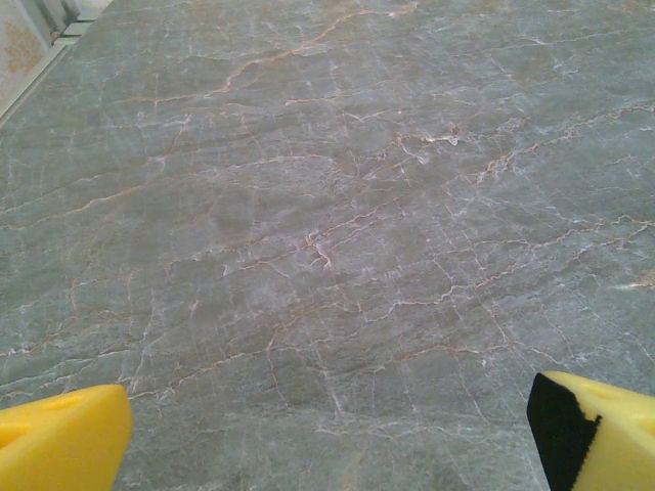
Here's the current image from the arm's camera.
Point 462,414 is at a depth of 15 centimetres.
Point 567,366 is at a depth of 16 centimetres.
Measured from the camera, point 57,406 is 8 centimetres away.
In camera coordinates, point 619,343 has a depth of 16 centimetres.
